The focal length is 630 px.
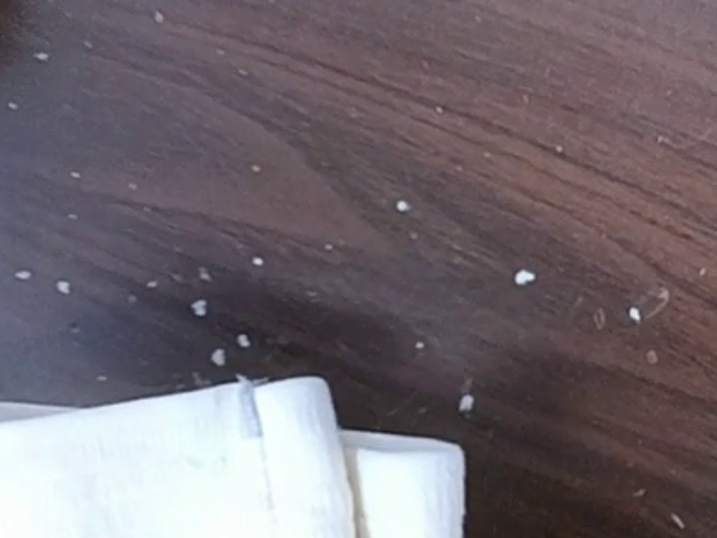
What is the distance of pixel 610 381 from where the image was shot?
0.105 meters

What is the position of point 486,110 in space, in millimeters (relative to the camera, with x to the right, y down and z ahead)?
(25, -32, 121)

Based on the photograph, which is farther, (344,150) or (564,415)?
(344,150)

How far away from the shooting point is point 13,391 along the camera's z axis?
161 mm

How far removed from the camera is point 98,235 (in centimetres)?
15.4

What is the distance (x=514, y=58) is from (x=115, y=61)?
108 millimetres

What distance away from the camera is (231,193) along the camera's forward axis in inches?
5.50

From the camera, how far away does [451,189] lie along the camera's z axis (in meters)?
0.121

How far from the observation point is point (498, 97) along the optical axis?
120mm

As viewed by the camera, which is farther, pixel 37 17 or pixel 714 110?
pixel 37 17

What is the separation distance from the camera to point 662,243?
4.13 inches

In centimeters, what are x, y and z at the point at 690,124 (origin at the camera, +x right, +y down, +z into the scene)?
(6.2, -2.9, 10.6)

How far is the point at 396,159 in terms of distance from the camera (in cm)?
12.6

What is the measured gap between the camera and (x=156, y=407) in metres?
0.112

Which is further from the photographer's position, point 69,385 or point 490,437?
point 69,385

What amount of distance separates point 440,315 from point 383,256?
0.055 feet

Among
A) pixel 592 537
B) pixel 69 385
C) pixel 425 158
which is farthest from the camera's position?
pixel 69 385

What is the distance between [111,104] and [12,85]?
0.173 ft

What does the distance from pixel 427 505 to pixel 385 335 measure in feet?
0.135

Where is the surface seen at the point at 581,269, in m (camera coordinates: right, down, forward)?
(0.041, 0.000, 0.110)

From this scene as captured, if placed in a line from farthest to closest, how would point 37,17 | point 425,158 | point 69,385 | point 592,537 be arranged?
point 37,17 > point 69,385 > point 425,158 > point 592,537

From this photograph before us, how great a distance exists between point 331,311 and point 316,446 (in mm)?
35

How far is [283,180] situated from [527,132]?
0.172 ft
